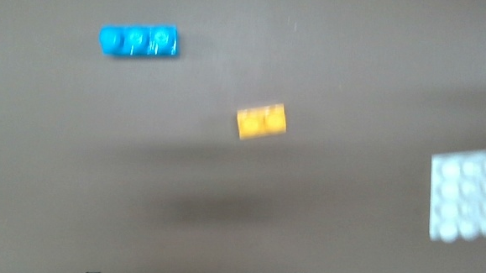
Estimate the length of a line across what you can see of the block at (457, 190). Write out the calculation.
Actual span ≈ 13.6 cm
Edge pixels: (457, 153), (457, 238)
Span in the image = 238 - 153 = 85 px
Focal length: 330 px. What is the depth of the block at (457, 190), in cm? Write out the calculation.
Distance = focal length · actual span / span in the image = 330 · 13.6 / 85 = 52.8 cm
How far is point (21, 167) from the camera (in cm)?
47.3
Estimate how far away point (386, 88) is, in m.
0.460
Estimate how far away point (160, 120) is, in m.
0.464
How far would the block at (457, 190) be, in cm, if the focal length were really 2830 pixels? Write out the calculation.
Distance = focal length · actual span / span in the image = 2830 · 13.6 / 85 = 452.8 cm
